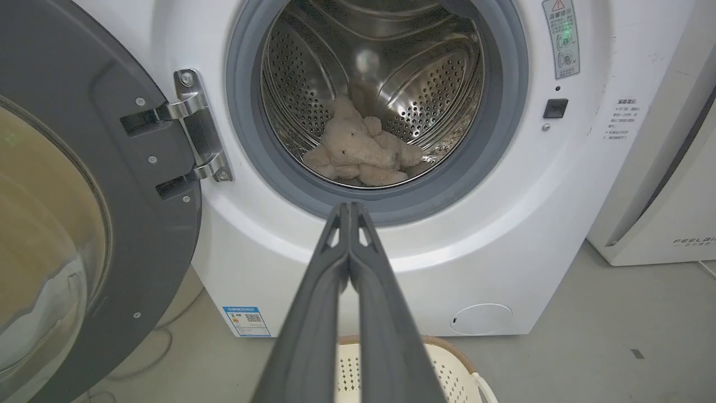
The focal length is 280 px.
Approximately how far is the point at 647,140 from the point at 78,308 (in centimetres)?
93.0

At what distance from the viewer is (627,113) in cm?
28.0

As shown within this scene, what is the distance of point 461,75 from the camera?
2.112 ft

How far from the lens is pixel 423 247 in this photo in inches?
16.83

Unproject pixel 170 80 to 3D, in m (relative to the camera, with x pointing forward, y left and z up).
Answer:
(0.293, 0.200, 0.126)

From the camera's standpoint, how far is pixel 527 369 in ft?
1.66

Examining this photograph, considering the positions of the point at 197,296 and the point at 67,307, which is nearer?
the point at 67,307

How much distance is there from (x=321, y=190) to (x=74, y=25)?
31.4 cm

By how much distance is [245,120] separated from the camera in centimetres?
32.4

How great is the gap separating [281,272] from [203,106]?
26.9 cm

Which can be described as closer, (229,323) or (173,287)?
(173,287)

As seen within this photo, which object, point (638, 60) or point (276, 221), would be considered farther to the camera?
point (276, 221)

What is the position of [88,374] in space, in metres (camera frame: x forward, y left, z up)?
(0.302, 0.312, -0.211)

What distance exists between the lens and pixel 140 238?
0.29m

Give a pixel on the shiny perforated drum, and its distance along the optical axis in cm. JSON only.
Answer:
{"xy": [425, 84], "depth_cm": 66.4}

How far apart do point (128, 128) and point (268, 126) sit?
0.17 meters

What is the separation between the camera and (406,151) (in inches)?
26.11

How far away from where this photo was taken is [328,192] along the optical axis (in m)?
0.44
